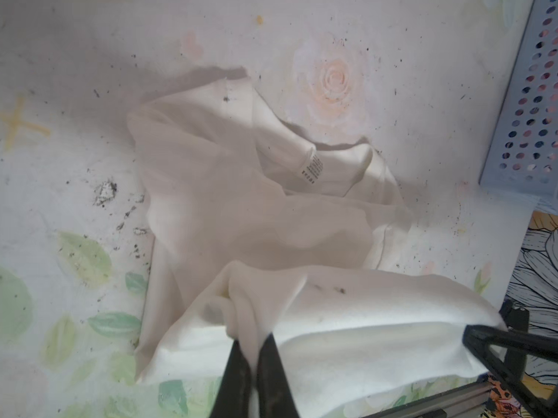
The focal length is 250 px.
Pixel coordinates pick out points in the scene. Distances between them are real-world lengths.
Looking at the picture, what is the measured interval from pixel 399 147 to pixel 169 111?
259 mm

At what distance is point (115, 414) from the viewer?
0.19 meters

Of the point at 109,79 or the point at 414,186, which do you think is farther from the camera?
the point at 414,186

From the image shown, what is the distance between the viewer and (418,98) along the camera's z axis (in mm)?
310

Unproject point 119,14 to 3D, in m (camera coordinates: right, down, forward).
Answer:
(-0.101, -0.115, 0.147)

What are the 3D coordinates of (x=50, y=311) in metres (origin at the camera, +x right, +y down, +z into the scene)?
(-0.157, 0.066, 0.156)

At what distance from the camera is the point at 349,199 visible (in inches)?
10.73

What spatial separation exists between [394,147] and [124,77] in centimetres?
28.0

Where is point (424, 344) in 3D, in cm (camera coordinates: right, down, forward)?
(9.7, 8.6, 18.1)

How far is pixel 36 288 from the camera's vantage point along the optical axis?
0.491 ft

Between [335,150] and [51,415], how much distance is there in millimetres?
308

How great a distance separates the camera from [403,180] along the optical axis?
1.067 ft

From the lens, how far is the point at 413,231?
1.171ft

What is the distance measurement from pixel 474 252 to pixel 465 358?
0.32m

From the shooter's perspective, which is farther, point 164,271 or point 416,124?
point 416,124

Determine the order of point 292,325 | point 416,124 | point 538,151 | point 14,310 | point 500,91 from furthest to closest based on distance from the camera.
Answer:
point 500,91
point 538,151
point 416,124
point 14,310
point 292,325

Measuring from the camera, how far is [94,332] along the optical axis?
6.83 inches

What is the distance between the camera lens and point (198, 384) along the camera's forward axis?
0.23 m

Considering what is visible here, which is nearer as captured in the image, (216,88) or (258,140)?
(216,88)

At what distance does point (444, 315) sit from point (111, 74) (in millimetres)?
267

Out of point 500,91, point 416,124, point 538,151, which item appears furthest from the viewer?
point 500,91

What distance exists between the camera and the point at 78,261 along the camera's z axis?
0.524 feet
